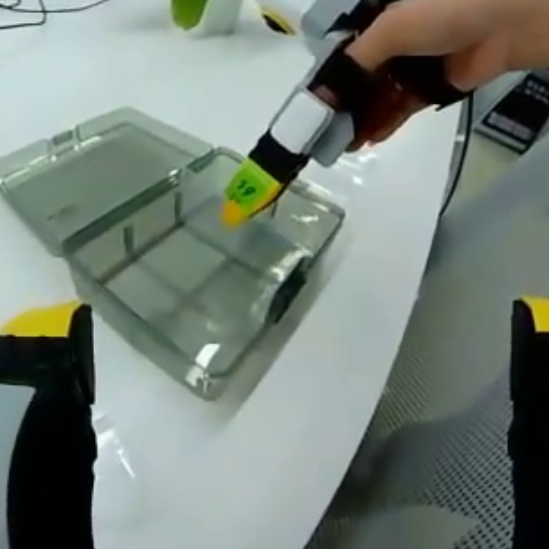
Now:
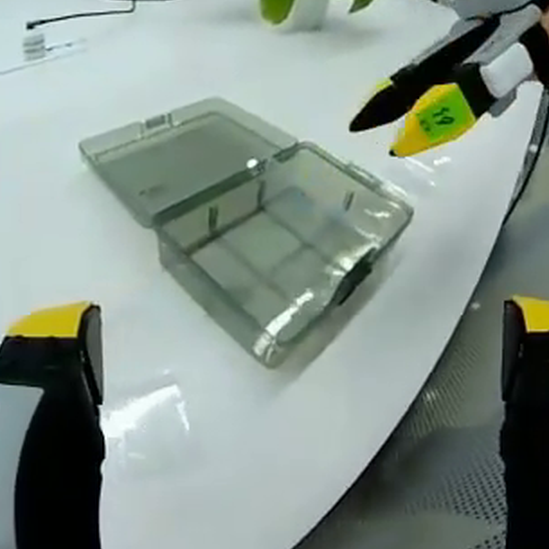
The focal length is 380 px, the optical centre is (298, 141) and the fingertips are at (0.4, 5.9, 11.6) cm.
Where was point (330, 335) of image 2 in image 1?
[270, 356]
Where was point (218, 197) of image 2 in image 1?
[133, 214]
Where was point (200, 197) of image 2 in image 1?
[113, 216]
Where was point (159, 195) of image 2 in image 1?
[69, 218]
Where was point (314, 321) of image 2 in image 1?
[251, 343]
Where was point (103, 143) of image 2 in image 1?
[9, 164]
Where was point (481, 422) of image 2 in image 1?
[444, 415]
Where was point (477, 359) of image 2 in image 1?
[433, 356]
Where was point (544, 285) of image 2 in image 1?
[493, 275]
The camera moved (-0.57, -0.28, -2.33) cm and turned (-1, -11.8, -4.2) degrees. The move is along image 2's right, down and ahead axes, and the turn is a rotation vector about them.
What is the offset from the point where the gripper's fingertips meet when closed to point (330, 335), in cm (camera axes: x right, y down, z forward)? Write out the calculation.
In image 1: (270, 356)
Lens distortion: too large to triangulate
Depth by eye ≈ 23.3 cm
Right of the camera ≈ 2.2 cm
Down from the camera ≈ 13.2 cm
Offset = (right, down, depth) − fingertips = (2.2, 13.2, 23.3) − (0.4, 5.9, 11.6) = (1.8, 7.3, 11.7) cm
Between the fingers? no
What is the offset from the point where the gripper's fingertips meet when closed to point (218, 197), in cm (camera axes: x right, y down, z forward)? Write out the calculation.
In image 1: (133, 214)
Lens distortion: too large to triangulate
Depth by eye ≈ 27.6 cm
Right of the camera = (x − centre x) × depth / focal length = (218 − 298) × 27.6 / 380 = -5.8 cm
Down from the camera = (y − centre y) × depth / focal length = (197 − 141) × 27.6 / 380 = 4.1 cm
Offset = (right, down, depth) − fingertips = (-5.8, 4.1, 27.6) − (0.4, 5.9, 11.6) = (-6.2, -1.8, 16.0) cm
Between the fingers? no
